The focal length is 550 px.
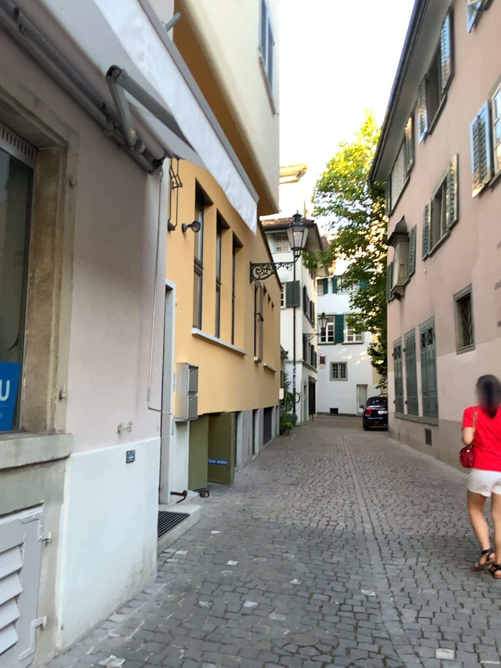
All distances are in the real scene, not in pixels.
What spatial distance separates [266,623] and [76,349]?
6.51 ft

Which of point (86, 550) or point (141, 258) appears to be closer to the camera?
point (86, 550)

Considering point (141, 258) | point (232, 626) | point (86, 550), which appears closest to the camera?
point (86, 550)

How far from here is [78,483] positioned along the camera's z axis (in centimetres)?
296

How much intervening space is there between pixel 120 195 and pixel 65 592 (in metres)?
2.34

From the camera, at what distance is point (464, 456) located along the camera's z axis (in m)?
4.25

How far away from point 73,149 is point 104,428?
1.60 metres

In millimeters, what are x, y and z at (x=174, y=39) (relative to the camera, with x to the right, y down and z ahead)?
(-287, -1105, 2125)

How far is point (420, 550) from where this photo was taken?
492 cm

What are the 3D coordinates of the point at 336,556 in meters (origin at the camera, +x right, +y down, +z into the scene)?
(0.75, 1.96, 4.73)

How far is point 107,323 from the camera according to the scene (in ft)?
11.0

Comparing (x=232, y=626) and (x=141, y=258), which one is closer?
(x=232, y=626)

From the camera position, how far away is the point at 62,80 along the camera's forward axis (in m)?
2.85

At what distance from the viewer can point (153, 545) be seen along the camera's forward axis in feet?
13.5

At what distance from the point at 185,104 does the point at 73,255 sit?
43.4 inches

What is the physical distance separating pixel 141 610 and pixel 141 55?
304 centimetres

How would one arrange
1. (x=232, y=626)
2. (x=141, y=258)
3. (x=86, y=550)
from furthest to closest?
(x=141, y=258), (x=232, y=626), (x=86, y=550)

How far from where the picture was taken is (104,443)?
3289 mm

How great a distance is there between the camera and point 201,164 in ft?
8.32

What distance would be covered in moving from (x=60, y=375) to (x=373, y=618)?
245 centimetres

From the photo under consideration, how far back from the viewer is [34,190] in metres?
3.01

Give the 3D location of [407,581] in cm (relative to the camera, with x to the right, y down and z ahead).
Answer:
(119, 192, 416)
